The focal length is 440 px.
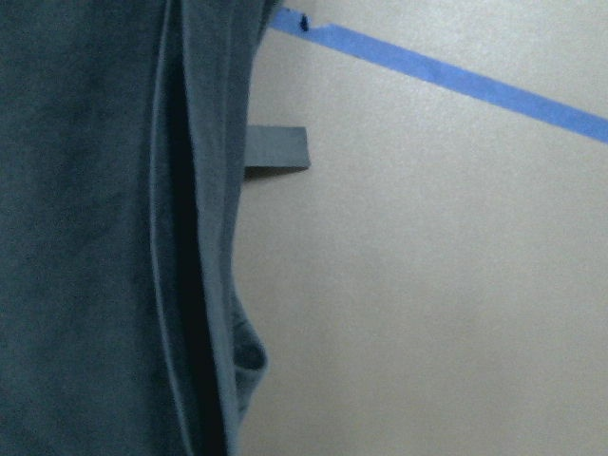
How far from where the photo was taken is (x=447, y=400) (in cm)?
16.4

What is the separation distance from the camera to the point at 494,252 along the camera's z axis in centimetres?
17.0

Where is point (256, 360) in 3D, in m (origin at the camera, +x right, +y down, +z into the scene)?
(-0.017, 0.045, 0.149)

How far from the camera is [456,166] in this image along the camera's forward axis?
0.564ft

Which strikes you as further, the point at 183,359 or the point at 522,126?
the point at 522,126

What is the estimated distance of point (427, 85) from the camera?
0.173m

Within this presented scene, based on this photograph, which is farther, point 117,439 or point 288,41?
point 288,41

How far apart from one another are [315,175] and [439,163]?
49 mm

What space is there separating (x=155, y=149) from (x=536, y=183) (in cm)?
14.5

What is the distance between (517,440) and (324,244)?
4.08 inches

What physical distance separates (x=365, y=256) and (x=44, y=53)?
0.431 ft

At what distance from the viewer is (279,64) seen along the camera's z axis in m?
0.167

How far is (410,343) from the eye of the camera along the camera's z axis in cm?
16.4

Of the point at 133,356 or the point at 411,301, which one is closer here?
the point at 133,356

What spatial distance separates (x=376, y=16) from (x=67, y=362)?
168 mm

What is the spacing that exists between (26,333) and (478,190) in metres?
0.169

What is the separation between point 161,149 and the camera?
148 mm

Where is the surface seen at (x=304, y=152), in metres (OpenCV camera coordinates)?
(0.000, -0.028, 0.164)

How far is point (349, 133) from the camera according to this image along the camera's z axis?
0.552 feet

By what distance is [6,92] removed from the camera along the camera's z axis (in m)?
0.145

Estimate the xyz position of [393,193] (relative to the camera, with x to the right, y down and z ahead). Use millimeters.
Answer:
(34, -13, 168)
